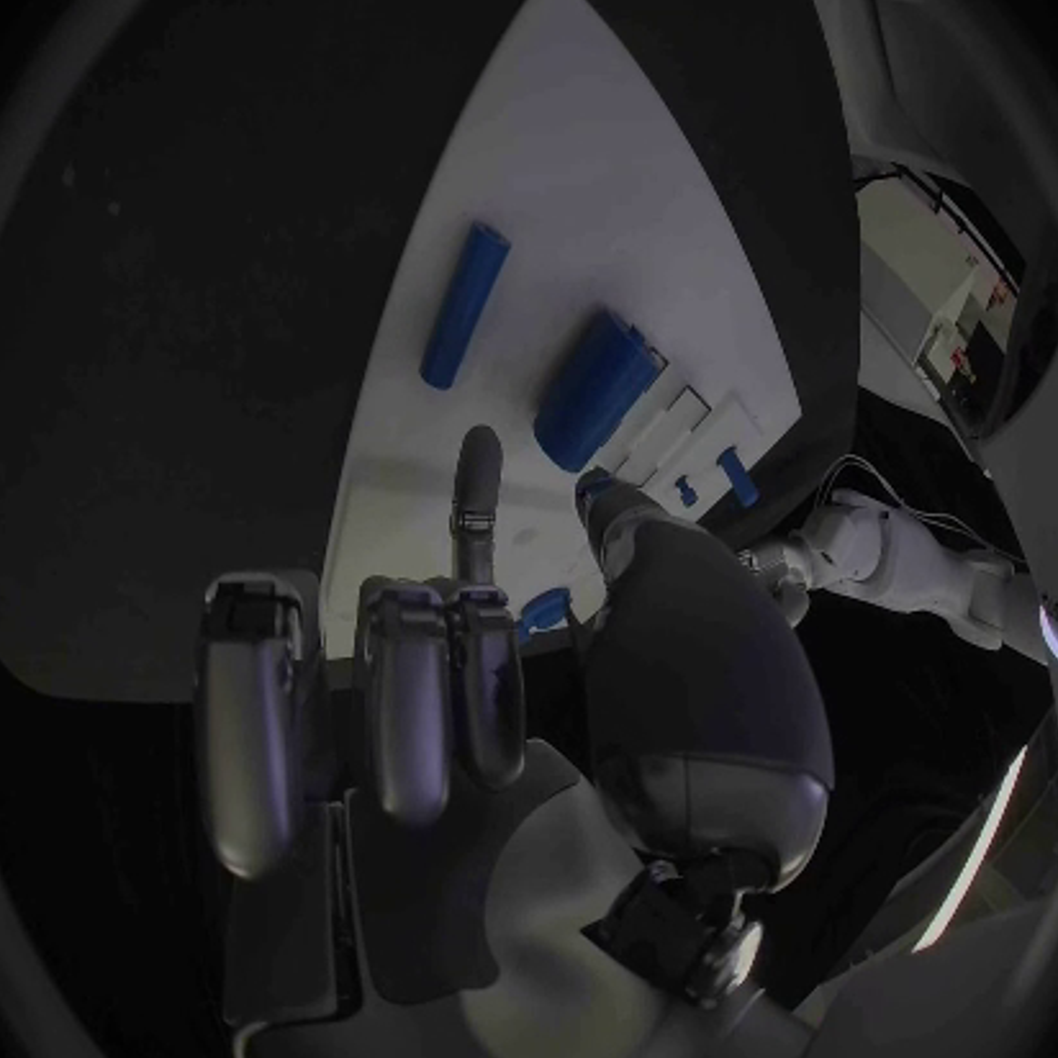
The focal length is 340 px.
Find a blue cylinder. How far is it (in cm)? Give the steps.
Location: (484, 250)
Endpoints: (432, 383), (493, 230)
Size in the image = sqrt((493 - 432)^2 + (383 - 230)^2) = 165 px
Physical size ≈ 5.5 cm
Depth = focal length * physical size / size in the image = 340 * 5.5 / 165 = 11.3 cm
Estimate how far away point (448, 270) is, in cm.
11.7
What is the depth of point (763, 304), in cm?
17.4
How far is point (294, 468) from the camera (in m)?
0.151
